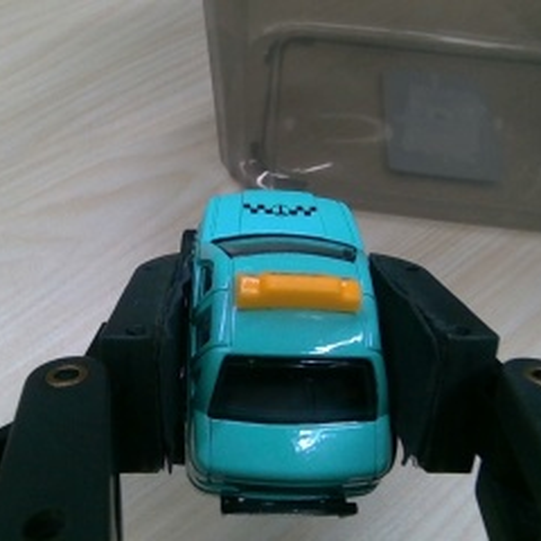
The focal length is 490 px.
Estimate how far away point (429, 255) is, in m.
0.200
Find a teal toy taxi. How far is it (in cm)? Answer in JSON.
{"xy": [287, 361], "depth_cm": 8.0}
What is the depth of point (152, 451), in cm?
7.8
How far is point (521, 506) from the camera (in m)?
0.065
